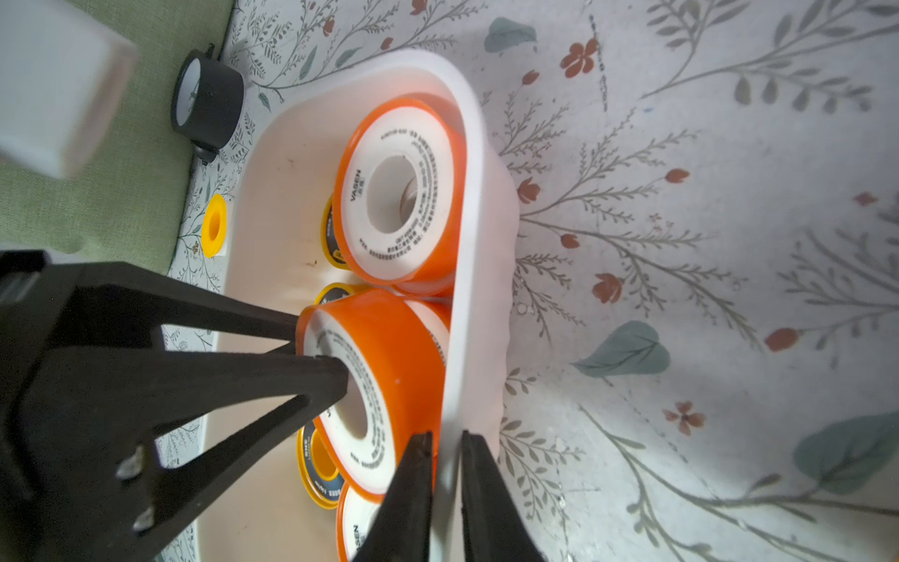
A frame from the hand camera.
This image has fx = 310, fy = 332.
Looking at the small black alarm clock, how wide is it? 9.2 cm
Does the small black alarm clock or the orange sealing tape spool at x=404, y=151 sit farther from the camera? The small black alarm clock
